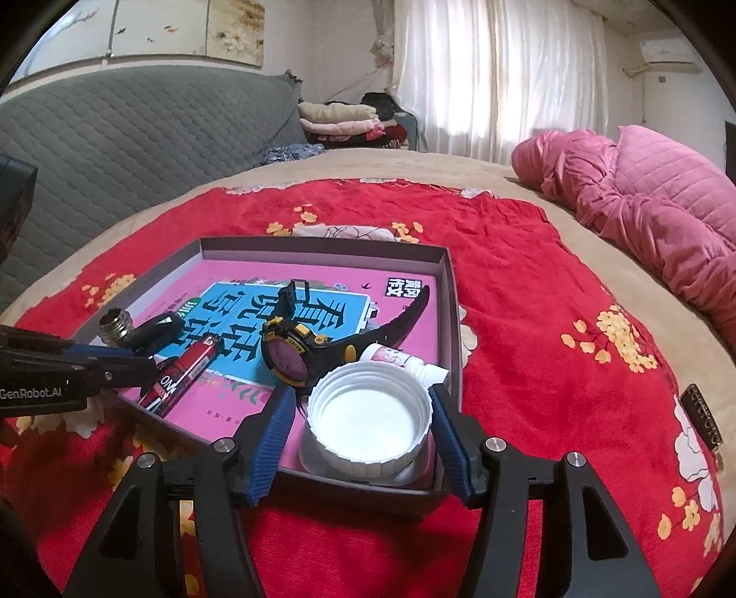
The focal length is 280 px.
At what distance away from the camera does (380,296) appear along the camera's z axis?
24.4 cm

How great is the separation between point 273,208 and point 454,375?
1.455ft

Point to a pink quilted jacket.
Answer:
(644, 198)

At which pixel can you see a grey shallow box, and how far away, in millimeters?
(453, 304), 186 millimeters

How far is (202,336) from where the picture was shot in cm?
18.3

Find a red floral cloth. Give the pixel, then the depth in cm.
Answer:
(529, 322), 21.4 cm

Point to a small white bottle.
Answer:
[396, 359]

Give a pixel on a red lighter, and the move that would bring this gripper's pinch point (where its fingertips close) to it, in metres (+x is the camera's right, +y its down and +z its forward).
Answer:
(184, 373), offset (-0.116, 0.001, 0.025)

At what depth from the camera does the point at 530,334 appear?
7.80 inches

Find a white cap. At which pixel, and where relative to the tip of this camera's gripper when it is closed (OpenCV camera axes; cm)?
(370, 414), offset (0.2, 0.3, -1.9)

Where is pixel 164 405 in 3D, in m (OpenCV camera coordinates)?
(-0.121, 0.055, 0.135)

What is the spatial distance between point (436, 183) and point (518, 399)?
690mm

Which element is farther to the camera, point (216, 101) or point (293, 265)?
point (216, 101)

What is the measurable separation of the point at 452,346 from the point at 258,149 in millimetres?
1420

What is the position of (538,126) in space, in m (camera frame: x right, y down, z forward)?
(1.637, -1.760, 1.828)

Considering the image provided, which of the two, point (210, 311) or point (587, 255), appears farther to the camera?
point (587, 255)

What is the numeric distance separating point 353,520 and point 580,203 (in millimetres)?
770

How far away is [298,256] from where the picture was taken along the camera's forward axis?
29.4 centimetres

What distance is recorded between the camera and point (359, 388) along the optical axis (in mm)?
121

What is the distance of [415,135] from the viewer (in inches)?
85.42

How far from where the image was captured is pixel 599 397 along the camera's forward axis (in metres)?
0.144

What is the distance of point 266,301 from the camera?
238 mm
